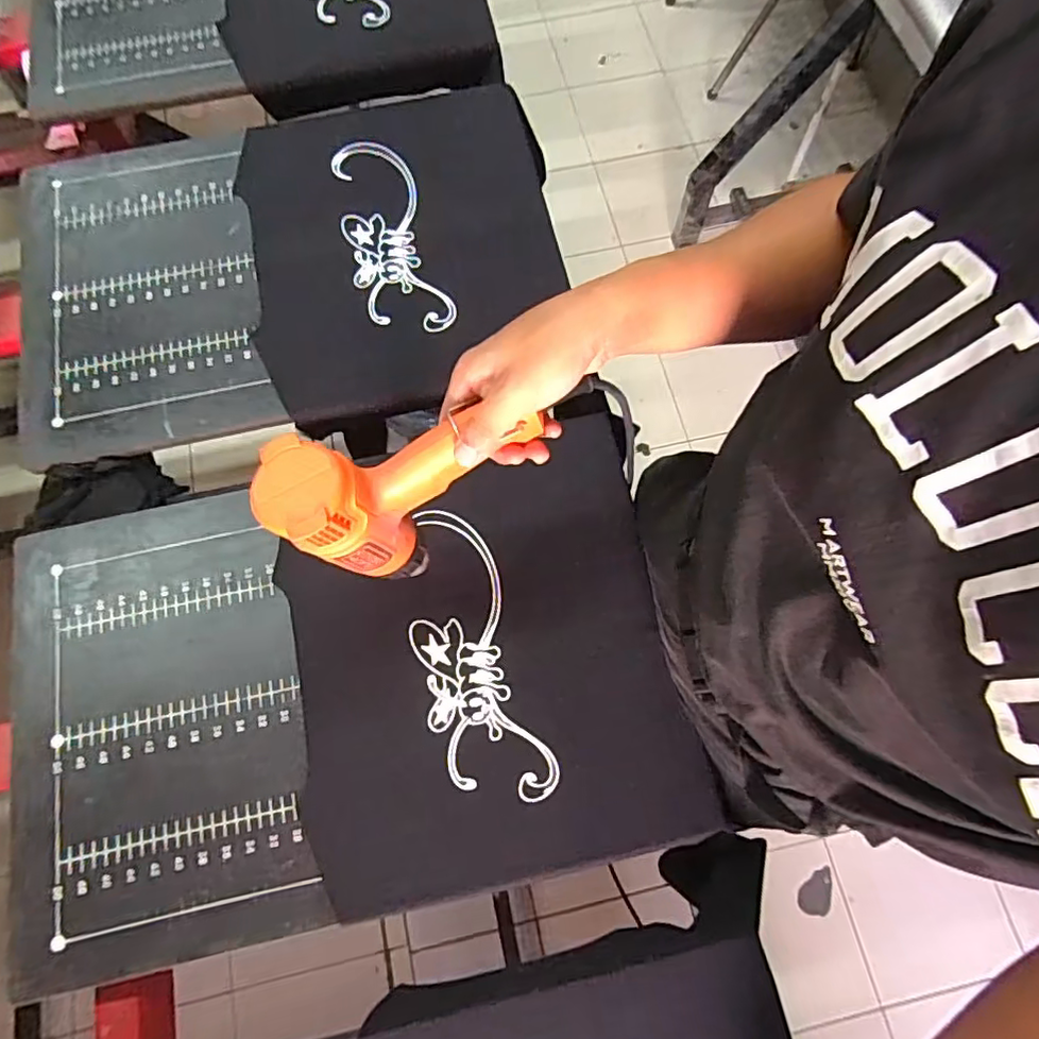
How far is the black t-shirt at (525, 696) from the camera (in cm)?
56.8
